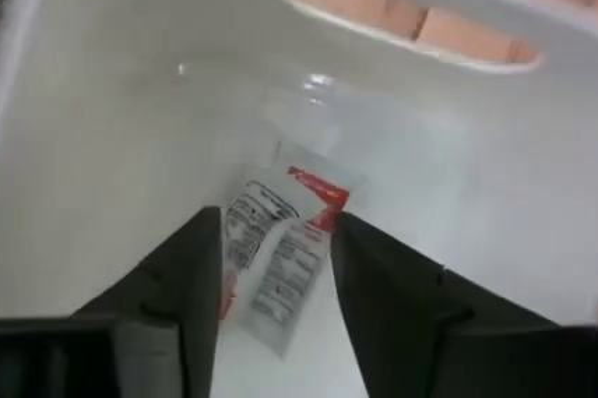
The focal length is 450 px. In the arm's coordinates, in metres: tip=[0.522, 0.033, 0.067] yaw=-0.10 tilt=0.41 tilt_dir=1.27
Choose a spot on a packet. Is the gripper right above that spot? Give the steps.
Packet: at (280, 252)
Spot straight below the gripper: (265, 218)
Gap right in the image ≈ 0.005 m
Gap up in the image ≈ -0.011 m
Image right, in the arm's axes = (cos(yaw), sin(yaw)) = (cos(-0.10), sin(-0.10)) = (0.995, -0.100)
Image up, in the arm's axes = (-sin(yaw), cos(yaw)) = (0.100, 0.995)
Move = gap right × image right + gap up × image up = 0.005 × (0.995, -0.100) + (-0.011) × (0.100, 0.995) = (0.004, -0.011) m
Goal = tip + move = (0.522, 0.033) + (0.004, -0.011) = (0.526, 0.022) m
Distance to move = √(0.004² + (-0.011)²) = 0.012 m
Lined up (within 0.02 m)? 0.012 < 0.02, so yes
